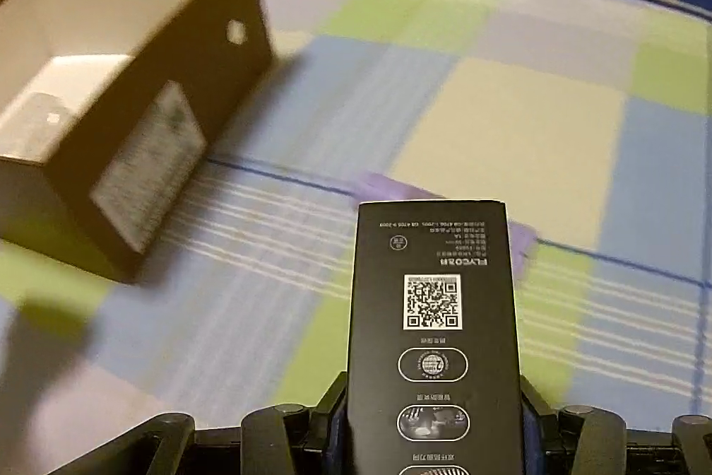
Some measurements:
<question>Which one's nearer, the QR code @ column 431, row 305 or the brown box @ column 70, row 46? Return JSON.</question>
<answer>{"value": "QR code"}</answer>
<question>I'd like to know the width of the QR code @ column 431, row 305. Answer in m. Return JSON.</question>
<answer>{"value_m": 0.013}</answer>
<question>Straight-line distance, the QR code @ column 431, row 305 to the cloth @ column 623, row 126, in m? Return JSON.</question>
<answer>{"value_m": 0.323}</answer>
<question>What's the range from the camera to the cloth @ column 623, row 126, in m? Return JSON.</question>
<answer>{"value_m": 0.386}</answer>
